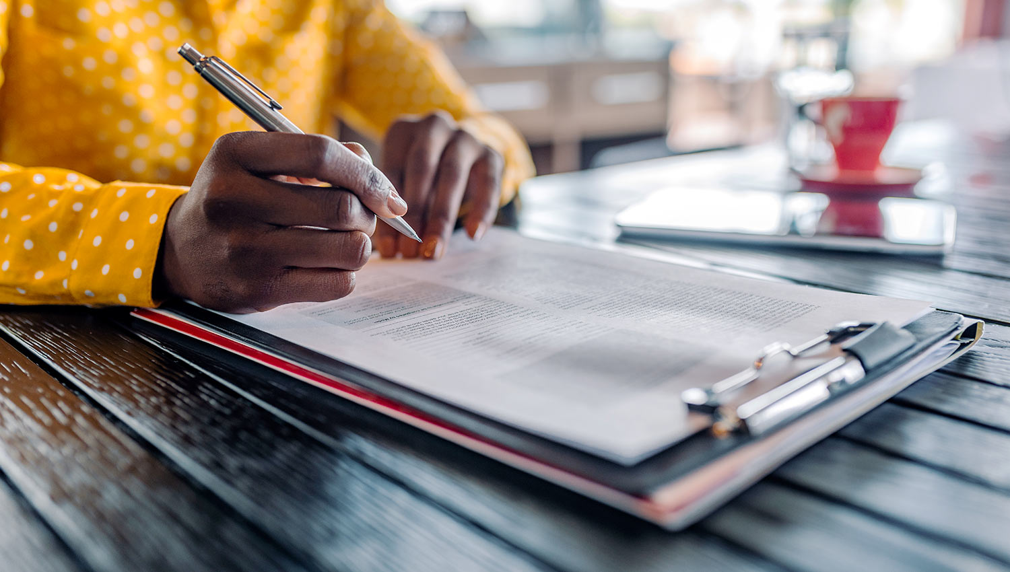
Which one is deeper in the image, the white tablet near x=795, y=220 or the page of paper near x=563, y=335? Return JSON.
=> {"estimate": "white tablet"}
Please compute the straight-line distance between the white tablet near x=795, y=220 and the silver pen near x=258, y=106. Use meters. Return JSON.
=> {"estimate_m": 0.387}
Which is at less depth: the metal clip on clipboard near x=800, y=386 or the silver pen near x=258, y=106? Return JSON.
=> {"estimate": "metal clip on clipboard"}
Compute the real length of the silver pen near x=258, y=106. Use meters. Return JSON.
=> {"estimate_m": 0.146}
